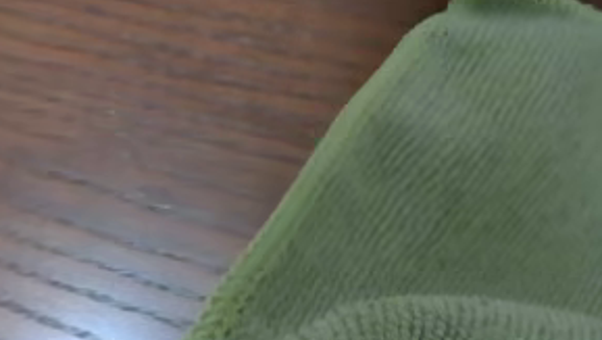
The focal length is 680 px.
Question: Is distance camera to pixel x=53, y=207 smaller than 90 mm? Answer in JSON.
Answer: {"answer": false}

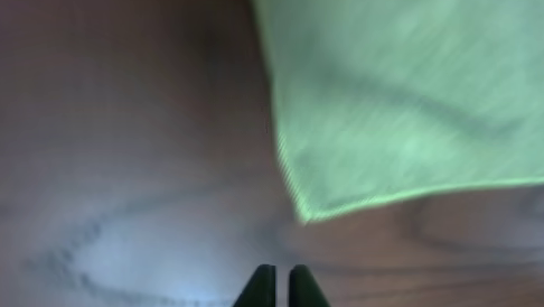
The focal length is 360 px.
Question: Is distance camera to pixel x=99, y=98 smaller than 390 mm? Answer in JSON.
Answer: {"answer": true}

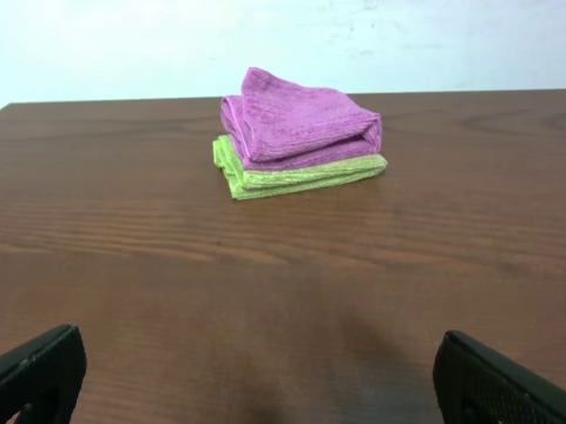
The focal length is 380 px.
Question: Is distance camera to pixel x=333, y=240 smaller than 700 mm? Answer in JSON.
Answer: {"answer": true}

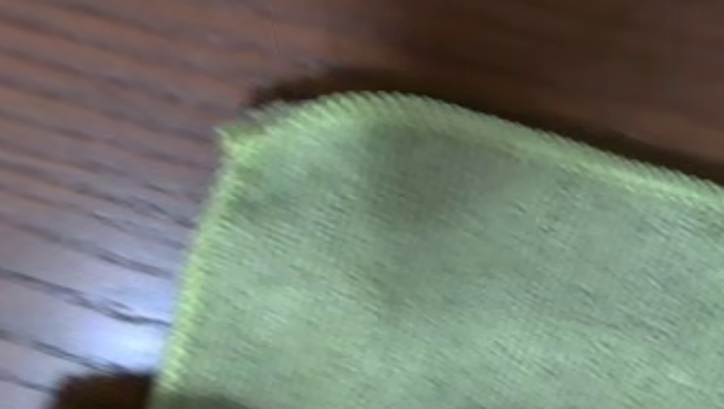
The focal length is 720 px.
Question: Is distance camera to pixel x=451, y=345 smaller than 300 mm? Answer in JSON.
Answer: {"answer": true}

